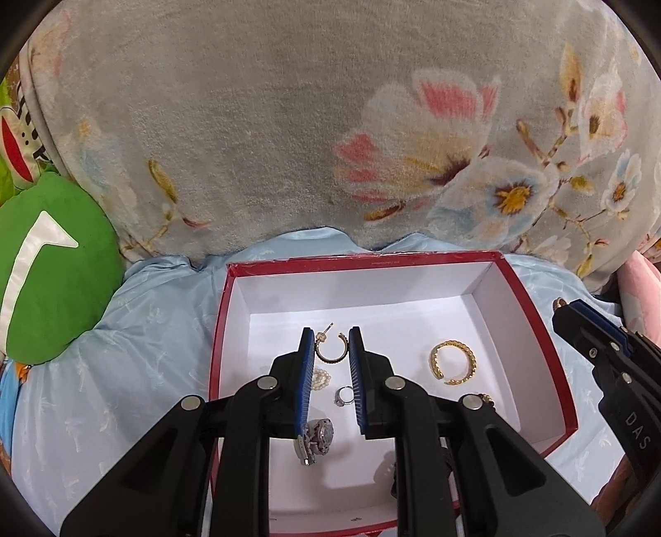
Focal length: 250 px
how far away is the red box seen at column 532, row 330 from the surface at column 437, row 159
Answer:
227 mm
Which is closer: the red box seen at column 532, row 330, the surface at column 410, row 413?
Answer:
the surface at column 410, row 413
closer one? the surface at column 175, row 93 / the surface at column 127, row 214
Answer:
the surface at column 175, row 93
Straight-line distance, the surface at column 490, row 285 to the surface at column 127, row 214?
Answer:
543 mm
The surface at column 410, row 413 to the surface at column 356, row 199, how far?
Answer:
277 mm
